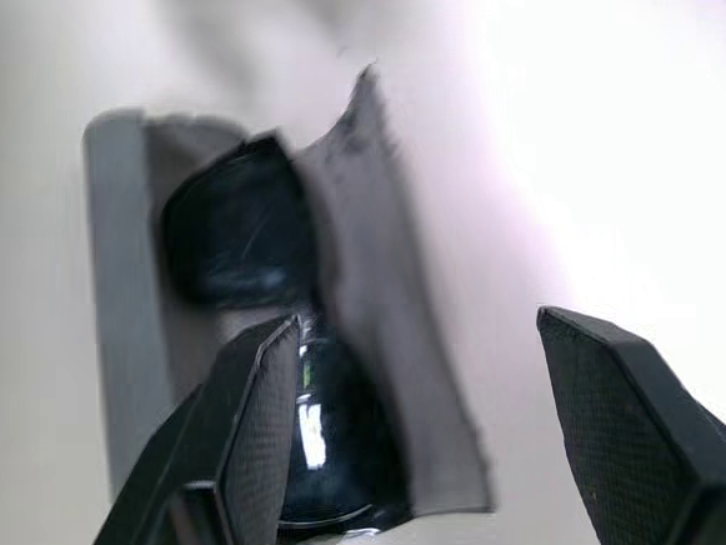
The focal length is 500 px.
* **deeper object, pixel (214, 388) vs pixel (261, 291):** pixel (261, 291)
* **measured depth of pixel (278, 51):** 21.8 cm
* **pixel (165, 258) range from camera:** 15.1 cm
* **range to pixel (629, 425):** 6.6 cm
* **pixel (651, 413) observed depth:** 6.2 cm
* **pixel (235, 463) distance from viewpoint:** 6.2 cm
